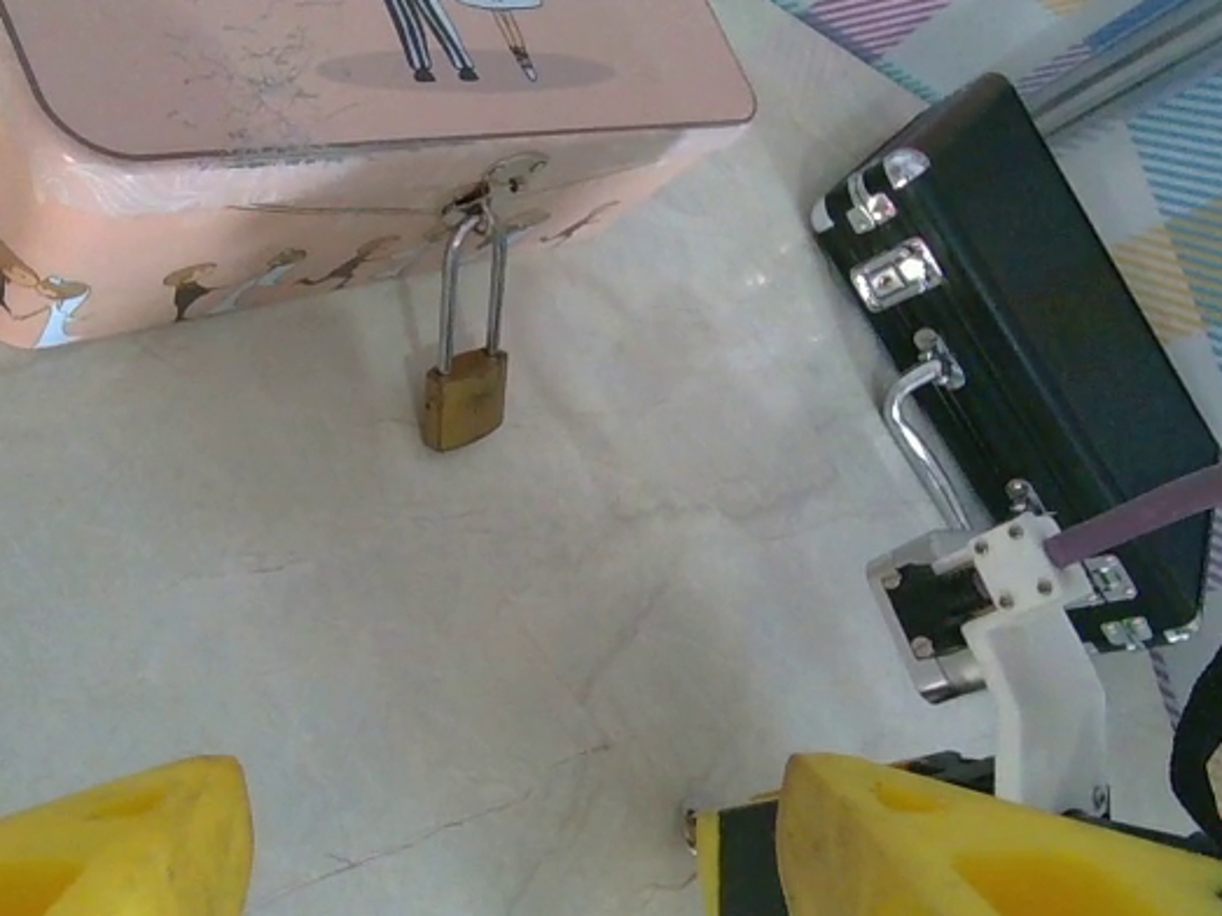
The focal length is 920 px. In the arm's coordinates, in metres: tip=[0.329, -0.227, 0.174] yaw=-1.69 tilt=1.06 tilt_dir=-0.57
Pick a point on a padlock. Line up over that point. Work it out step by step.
Padlock: at (466, 396)
Spot straight below the gripper: (85, 858)
Gap right in the picture ≈ 0.081 m
Gap up in the picture ≈ 0.132 m
Picture right, in the arm's axes = (cos(yaw), sin(yaw)) = (cos(-1.69), sin(-1.69)) = (-0.119, -0.993)
Picture up, in the arm's axes = (-sin(yaw), cos(yaw)) = (0.993, -0.119)
Move = gap right * picture right + gap up * picture up = 0.081 * (-0.119, -0.993) + 0.132 * (0.993, -0.119) = (0.121, -0.096) m
New position = tip + move = (0.329, -0.227) + (0.121, -0.096) = (0.450, -0.323) m
Distance to move = sqrt(0.121^2 + (-0.096)^2) = 0.154 m
Lined up before moving (within 0.02 m)? 0.154 >= 0.02, so no
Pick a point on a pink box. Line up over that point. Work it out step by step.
Pink box: at (241, 85)
Spot straight below the gripper: (85, 858)
Gap right in the picture ≈ -0.020 m (measured parallel to the ground, though from here the point appears right of the landing spot)
Gap up in the picture ≈ 0.143 m
Picture right, in the arm's axes = (cos(yaw), sin(yaw)) = (cos(-1.69), sin(-1.69)) = (-0.119, -0.993)
Picture up, in the arm's axes = (-sin(yaw), cos(yaw)) = (0.993, -0.119)
Move = gap right * picture right + gap up * picture up = -0.020 * (-0.119, -0.993) + 0.143 * (0.993, -0.119) = (0.144, 0.003) m
New position = tip + move = (0.329, -0.227) + (0.144, 0.003) = (0.473, -0.224) m
Distance to move = sqrt(0.144^2 + 0.003^2) = 0.144 m
Lined up before moving (within 0.02 m)? 0.144 >= 0.02, so no
